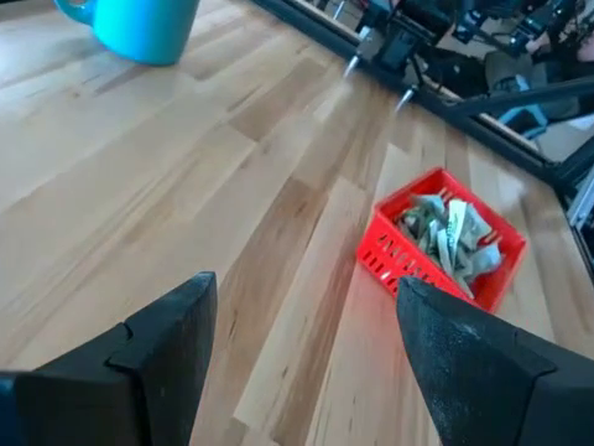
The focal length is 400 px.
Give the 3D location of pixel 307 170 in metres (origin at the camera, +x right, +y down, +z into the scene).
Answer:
(0.010, -0.053, 0.409)

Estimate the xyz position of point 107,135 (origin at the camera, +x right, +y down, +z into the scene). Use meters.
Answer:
(-0.154, -0.071, 0.316)

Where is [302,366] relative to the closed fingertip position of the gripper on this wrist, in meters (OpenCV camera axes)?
(-0.001, 0.072, 0.146)

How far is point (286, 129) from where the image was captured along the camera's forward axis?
1.461ft

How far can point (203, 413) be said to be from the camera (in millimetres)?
210

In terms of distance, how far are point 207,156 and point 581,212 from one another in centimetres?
57.9

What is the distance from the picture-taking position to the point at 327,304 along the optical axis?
11.86 inches

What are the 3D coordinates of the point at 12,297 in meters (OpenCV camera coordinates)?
(-0.152, 0.040, 0.204)

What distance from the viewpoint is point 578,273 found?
0.520 meters

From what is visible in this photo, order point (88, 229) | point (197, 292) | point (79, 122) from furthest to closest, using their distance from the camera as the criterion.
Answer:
point (79, 122), point (88, 229), point (197, 292)

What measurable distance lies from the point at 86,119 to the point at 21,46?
0.105 m

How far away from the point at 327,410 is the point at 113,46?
384mm

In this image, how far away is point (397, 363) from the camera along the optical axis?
0.292 m

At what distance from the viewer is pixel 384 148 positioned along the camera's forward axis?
0.519 m

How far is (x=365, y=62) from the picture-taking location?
2.225ft

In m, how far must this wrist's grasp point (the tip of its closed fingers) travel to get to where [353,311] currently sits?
0.206

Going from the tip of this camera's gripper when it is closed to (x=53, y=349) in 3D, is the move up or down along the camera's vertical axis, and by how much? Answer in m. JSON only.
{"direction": "down", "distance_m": 0.045}

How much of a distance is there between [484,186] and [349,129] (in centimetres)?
21.8

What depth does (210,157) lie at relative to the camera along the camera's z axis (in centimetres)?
35.5

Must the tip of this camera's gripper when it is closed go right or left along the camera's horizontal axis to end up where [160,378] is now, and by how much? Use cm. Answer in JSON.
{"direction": "left", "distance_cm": 2.8}

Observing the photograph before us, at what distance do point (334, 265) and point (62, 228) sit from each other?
20.2 cm

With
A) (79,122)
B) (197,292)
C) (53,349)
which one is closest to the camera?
(197,292)

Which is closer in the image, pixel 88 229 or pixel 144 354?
pixel 144 354

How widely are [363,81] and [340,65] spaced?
0.045 metres

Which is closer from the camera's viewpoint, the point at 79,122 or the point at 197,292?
the point at 197,292

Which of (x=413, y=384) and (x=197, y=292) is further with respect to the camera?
(x=413, y=384)

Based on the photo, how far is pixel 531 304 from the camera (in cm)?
42.0
